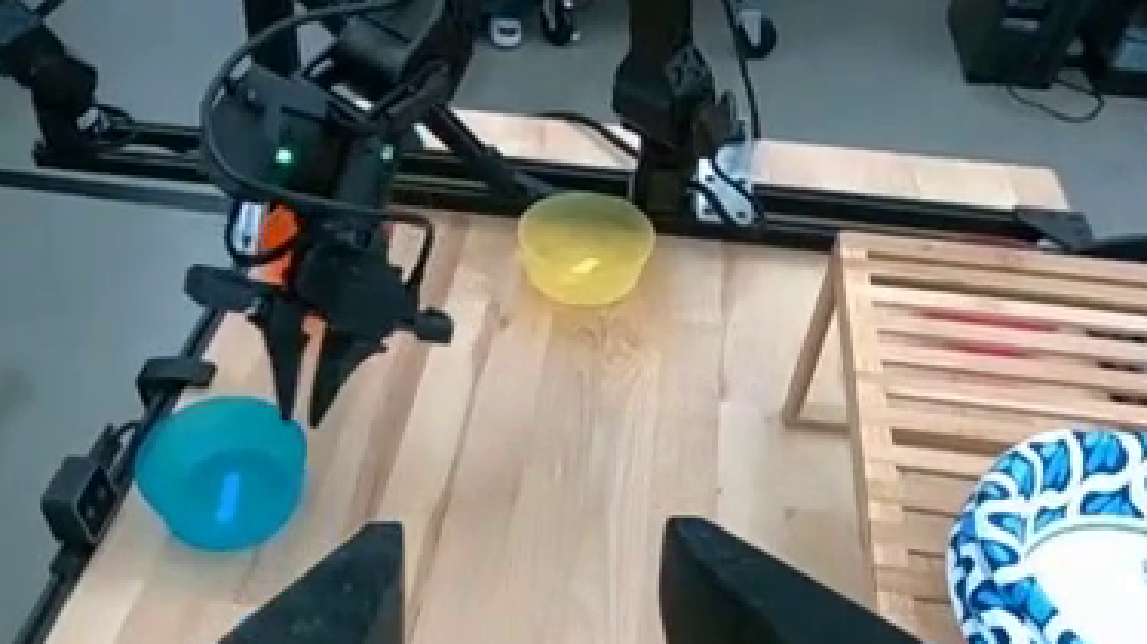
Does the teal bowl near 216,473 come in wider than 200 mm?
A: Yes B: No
B
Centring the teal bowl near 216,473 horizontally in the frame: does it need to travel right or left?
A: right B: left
A
